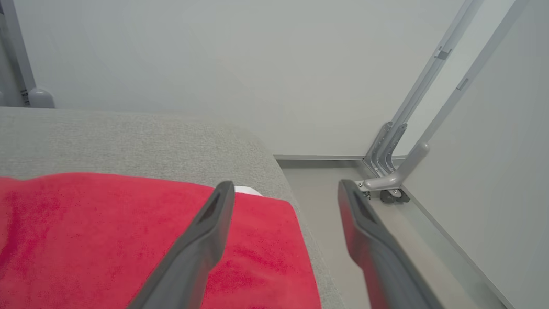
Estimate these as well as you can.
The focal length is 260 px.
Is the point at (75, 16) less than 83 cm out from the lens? Yes.
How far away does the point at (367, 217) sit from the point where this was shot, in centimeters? Along the camera's viewing axis, the point at (367, 217) is 8.6 cm out.
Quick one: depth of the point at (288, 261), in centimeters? From the lens, the point at (288, 261) is about 18.2 cm away.
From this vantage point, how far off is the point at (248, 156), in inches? The estimated depth of the point at (248, 156) from the camera is 13.2 in.
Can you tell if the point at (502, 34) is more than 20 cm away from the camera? Yes.
